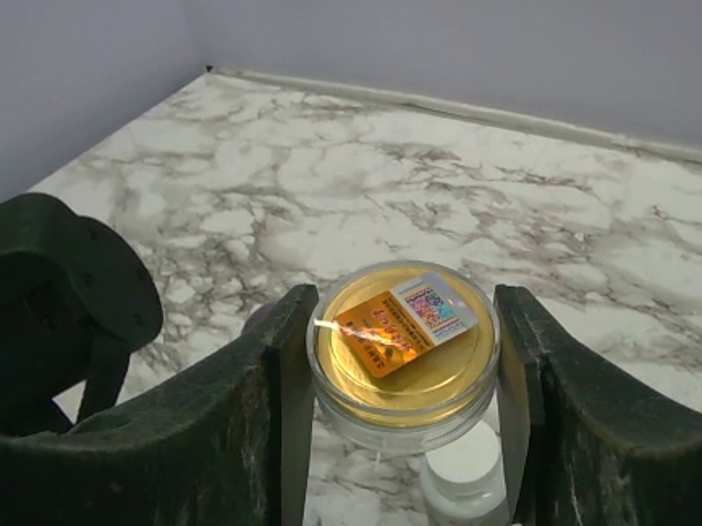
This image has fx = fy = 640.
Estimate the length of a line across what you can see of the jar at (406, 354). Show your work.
True size ≈ 4.0 cm
Opposite edges: (387, 264), (426, 450)
Size in the image = sqrt((426 - 387)^2 + (450 - 264)^2) = 190 px
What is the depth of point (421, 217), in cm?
61.4
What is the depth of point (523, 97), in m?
0.735
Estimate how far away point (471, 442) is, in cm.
33.2
